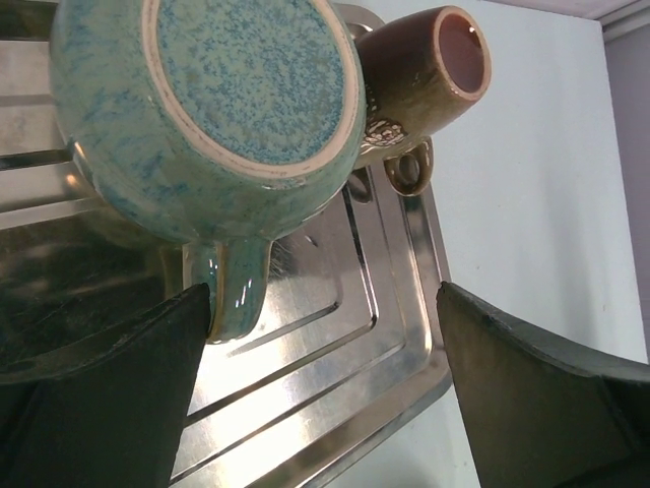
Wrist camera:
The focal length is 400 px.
If someone blew on the tan mug at (425, 61) from the side facing away from the middle of the photo, which way would it drift in the image, left or right?
=> Left.
If this picture were projected onto a screen, which side would the tan mug at (425, 61) be on for the audience in front: left or right?
=> Right.
